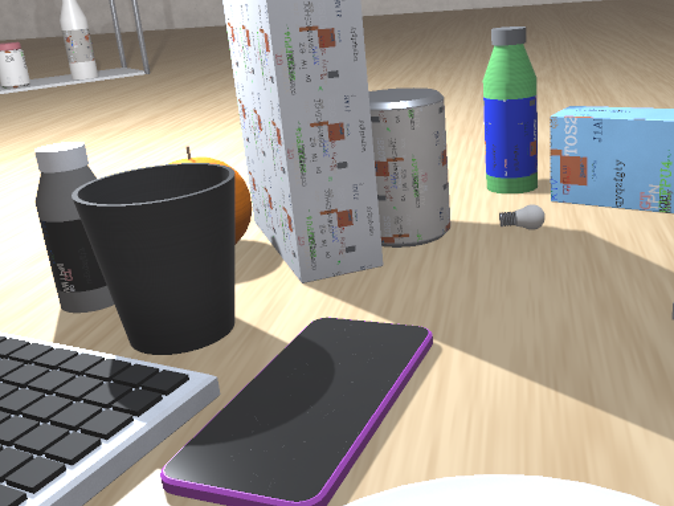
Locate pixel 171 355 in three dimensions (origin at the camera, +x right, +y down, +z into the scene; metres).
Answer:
(-0.094, 0.059, 0.440)

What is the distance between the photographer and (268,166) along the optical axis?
553 millimetres

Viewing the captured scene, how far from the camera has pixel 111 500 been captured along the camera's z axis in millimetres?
322

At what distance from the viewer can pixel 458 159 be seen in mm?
807

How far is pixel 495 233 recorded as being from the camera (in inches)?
22.66

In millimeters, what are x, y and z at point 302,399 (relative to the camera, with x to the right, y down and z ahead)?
(-16, 70, 363)

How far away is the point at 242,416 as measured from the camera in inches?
13.98

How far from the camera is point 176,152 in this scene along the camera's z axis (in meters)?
0.974

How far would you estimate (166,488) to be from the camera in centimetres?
31.9

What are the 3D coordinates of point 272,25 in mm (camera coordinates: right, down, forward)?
(-39, -139, 462)

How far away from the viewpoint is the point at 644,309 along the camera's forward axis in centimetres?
42.9

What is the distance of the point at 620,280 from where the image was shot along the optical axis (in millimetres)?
471
